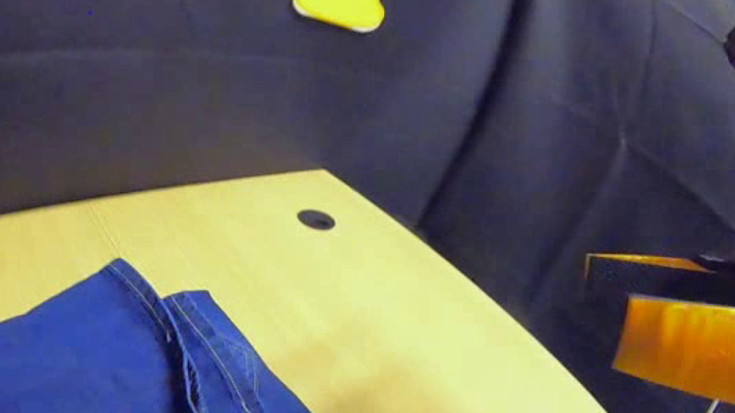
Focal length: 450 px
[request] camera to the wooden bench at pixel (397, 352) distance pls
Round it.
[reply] ~46 centimetres.
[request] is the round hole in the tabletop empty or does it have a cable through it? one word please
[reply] empty
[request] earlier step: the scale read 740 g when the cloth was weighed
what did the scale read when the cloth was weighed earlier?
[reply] the scale read 740 g.
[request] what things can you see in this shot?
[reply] there's some blue cloth with visible stitching, a pale tabletop with a round dark hole, a yellow object at the top, an orange piece on the right and dark fabric behind.
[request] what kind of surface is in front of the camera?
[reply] it's a light wood-look tabletop with dark fabric hanging behind it.
